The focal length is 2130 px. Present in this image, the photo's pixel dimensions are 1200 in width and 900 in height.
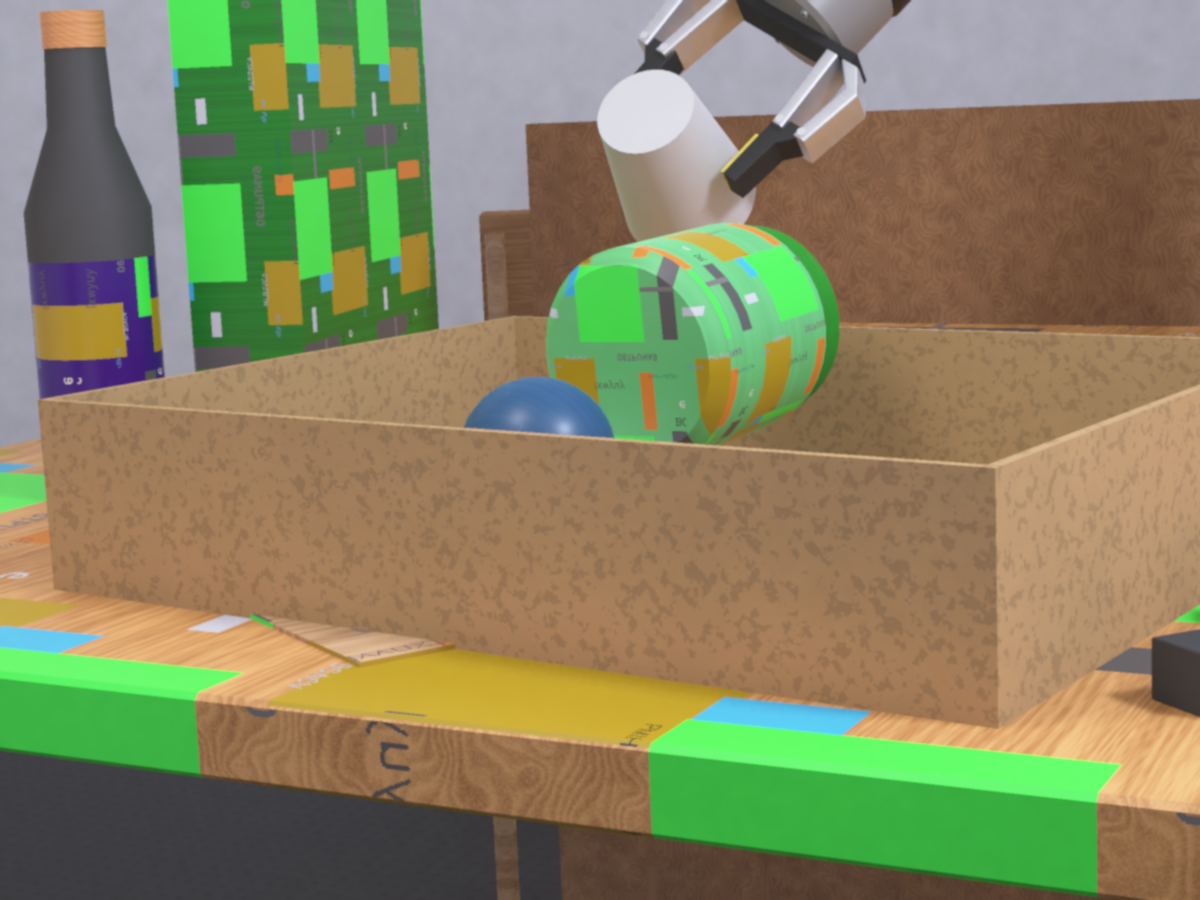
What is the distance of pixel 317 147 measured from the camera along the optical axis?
104.8 cm

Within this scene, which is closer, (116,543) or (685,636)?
(685,636)

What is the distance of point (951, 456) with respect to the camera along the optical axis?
0.926 meters

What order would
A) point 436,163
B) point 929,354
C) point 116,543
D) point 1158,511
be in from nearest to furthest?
1. point 1158,511
2. point 116,543
3. point 929,354
4. point 436,163

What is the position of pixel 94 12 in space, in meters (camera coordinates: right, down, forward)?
(-0.236, -0.205, 0.995)

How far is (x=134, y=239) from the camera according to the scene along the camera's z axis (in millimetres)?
1004

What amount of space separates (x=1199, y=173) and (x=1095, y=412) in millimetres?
686

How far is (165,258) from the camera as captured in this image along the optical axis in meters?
4.186

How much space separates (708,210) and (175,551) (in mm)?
401

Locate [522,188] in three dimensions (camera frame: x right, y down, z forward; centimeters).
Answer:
(-15.1, -51.1, 415.6)

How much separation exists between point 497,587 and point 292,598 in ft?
0.310

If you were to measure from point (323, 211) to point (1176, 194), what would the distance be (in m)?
0.721

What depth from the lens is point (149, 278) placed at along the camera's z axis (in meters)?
1.015

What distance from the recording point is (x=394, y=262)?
3.794 feet

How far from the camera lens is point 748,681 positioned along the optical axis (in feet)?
2.126

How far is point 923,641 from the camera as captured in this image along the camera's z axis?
0.611 metres

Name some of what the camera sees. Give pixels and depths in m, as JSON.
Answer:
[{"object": "jar", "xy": [696, 333], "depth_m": 0.808}]

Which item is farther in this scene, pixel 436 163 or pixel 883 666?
pixel 436 163
